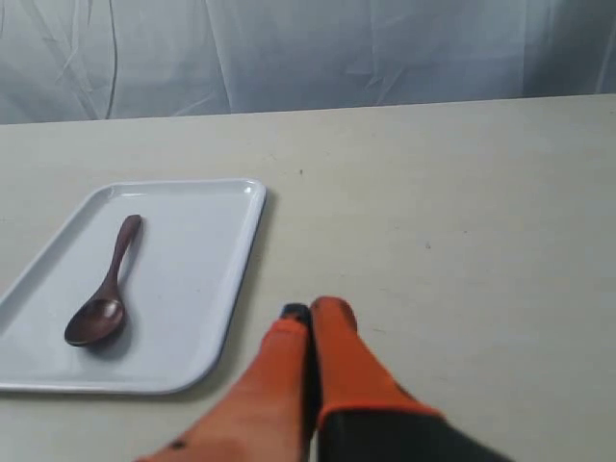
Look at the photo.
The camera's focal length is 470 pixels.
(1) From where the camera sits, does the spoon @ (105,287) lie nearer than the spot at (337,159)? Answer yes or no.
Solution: Yes
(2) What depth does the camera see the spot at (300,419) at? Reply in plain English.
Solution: I'd estimate 0.071 meters.
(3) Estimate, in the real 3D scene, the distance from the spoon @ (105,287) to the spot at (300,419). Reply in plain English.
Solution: Around 0.359 meters.
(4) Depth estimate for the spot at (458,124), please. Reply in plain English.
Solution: The spot at (458,124) sits about 0.591 meters away.
